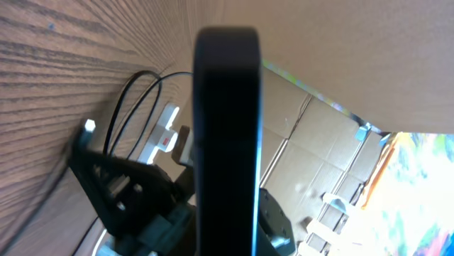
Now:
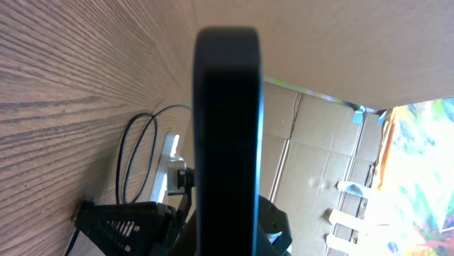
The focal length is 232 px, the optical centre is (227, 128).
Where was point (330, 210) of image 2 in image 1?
[309, 218]
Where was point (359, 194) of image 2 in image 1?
[341, 209]
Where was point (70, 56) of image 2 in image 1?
out of view
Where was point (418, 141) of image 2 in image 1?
[411, 171]
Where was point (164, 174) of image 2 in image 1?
[154, 147]
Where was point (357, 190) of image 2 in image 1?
[341, 206]
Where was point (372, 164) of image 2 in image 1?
[362, 183]
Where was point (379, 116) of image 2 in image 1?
[381, 137]
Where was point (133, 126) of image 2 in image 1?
[136, 84]
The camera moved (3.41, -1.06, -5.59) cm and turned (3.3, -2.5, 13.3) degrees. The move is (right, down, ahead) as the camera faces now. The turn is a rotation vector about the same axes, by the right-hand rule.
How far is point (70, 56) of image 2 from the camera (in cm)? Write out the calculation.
Match in image 1: out of view, so can't triangulate
Depth ≈ 18.0 cm
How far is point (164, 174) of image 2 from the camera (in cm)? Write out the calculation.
Match in image 1: (154, 147)
Lens distortion: small
Corrected for the turn = (154, 147) rotated by (-3.3, 2.5, -13.3) degrees = (172, 175)
Shift in x = 172 − 164 = 8 px, too small to triangulate
Depth ≈ 60.7 cm
